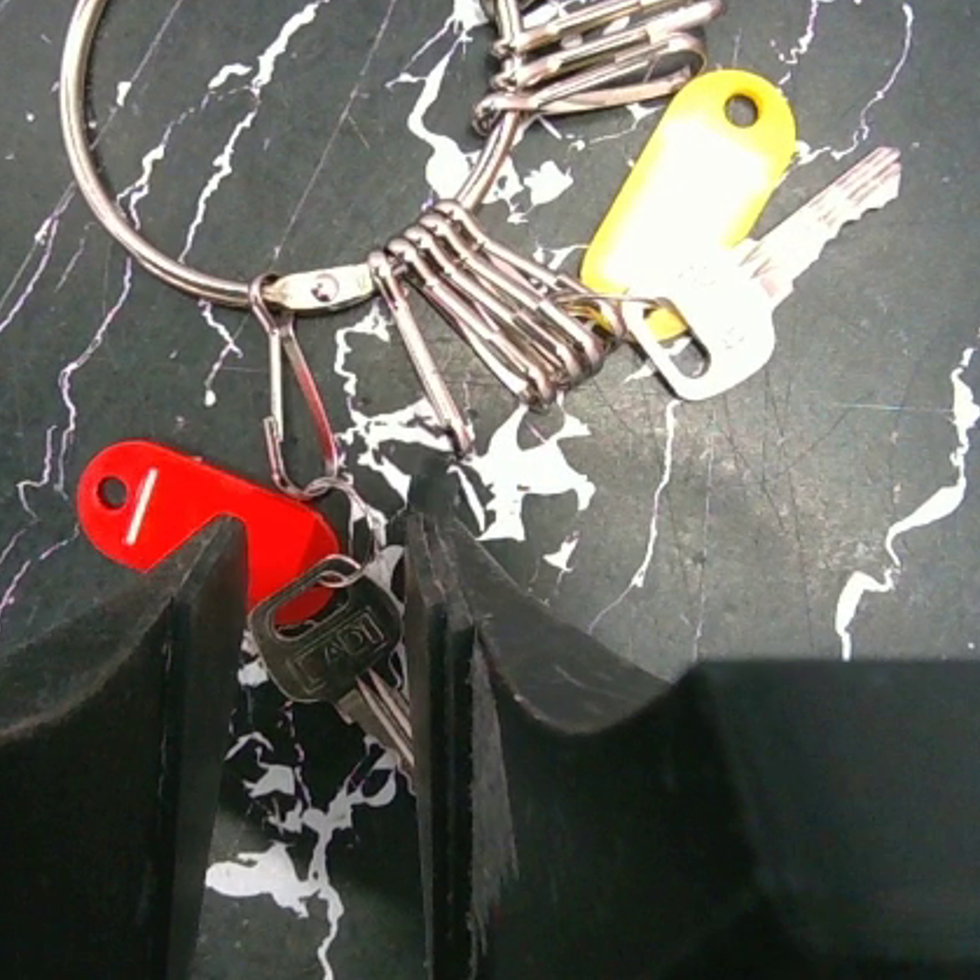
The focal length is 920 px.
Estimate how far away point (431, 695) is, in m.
0.091
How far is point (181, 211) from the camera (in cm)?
16.6
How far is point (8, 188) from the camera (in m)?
0.170
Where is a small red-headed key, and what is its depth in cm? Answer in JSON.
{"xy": [148, 499], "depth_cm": 16.1}
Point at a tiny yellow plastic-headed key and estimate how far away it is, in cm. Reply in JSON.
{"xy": [705, 174], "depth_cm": 15.2}
